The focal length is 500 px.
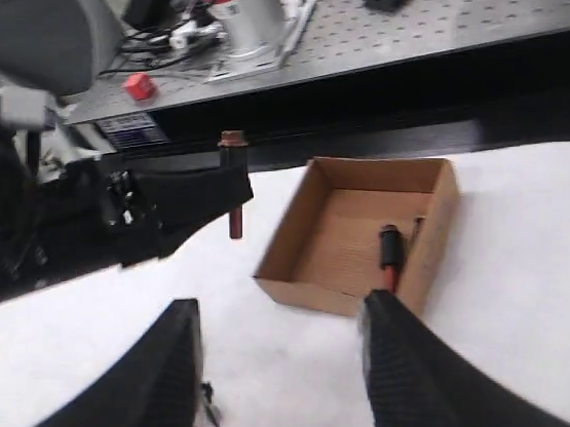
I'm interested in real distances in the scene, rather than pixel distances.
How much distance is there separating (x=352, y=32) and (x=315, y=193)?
25.4cm

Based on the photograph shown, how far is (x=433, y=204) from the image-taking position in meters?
0.43

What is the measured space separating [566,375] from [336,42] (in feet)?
1.54

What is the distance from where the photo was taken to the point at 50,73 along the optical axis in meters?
1.27

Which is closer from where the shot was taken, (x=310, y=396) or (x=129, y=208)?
(x=129, y=208)

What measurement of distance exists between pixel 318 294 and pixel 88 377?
0.912 ft

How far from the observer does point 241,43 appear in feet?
2.39

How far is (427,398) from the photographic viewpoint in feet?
0.27

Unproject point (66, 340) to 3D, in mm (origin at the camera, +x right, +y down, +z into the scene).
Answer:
(-257, 148, 599)

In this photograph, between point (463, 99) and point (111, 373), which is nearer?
point (111, 373)

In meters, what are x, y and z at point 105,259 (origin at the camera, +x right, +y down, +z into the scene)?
(-0.107, 0.027, 0.302)

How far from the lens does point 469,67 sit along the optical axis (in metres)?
0.55

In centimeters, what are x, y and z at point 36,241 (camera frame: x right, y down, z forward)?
(-14.1, 1.6, 28.7)

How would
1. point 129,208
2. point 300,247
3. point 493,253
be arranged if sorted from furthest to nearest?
point 300,247 > point 493,253 > point 129,208

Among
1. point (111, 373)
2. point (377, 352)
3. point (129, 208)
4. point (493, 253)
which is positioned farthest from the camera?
point (493, 253)

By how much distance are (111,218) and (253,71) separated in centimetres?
45.2

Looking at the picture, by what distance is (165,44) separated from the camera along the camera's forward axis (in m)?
0.85

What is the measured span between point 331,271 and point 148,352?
409 mm

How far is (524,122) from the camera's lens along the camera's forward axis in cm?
50.2

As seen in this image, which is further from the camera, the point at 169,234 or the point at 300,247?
the point at 300,247

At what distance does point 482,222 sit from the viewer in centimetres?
44.2

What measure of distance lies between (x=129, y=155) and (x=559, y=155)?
646 millimetres

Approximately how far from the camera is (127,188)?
313mm
